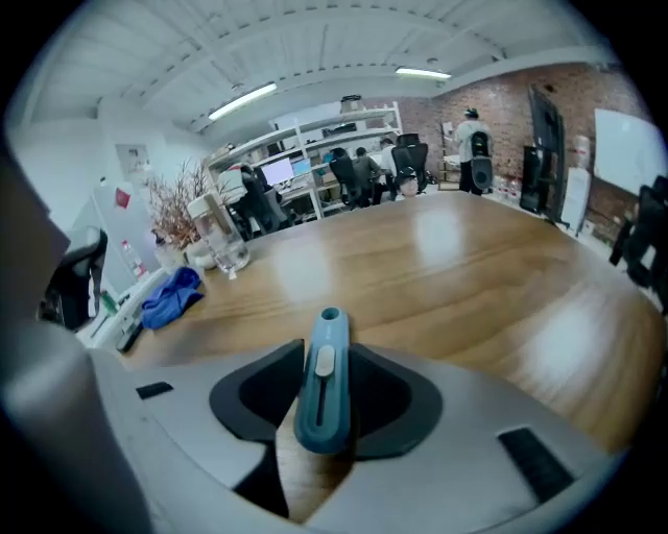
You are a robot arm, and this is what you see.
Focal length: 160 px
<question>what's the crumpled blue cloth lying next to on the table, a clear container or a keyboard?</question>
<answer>a clear container</answer>
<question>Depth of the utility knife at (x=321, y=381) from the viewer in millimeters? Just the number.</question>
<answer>88</answer>
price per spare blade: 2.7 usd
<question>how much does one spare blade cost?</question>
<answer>2.7 usd</answer>
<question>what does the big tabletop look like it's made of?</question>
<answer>it looks like wood, or something with a wood-grain finish.</answer>
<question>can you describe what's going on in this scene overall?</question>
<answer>it's an office-like room with a brick wall, white shelving, black chairs and a few people in the background. up close, a gripper is around a blue-teal tool over a big table, with a cloth, a clear container and some dried branches off to the left.</answer>
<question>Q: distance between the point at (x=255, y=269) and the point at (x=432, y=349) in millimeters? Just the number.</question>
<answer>300</answer>
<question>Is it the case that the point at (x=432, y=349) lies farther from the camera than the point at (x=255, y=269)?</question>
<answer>no</answer>
